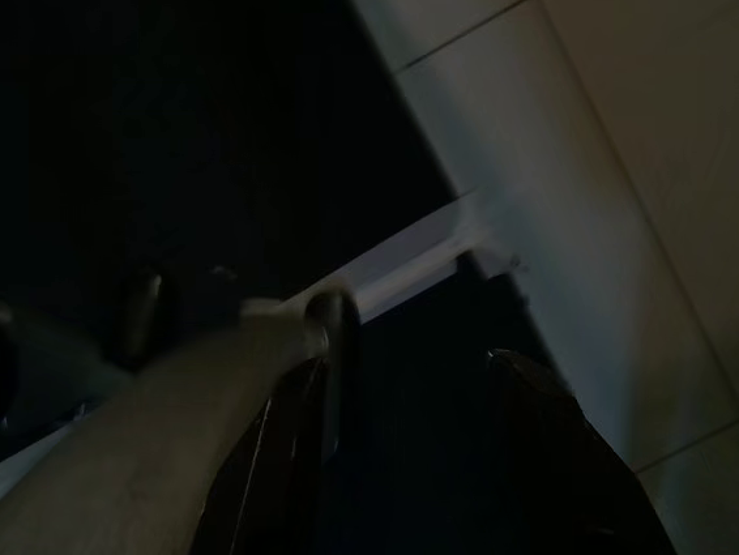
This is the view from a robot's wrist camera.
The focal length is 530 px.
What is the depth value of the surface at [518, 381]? 97 mm.
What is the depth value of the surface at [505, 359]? 105 mm.
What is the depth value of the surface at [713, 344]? 706 mm.
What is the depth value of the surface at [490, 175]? 624 mm.
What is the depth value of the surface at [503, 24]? 640 mm.
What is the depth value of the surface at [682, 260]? 678 mm.
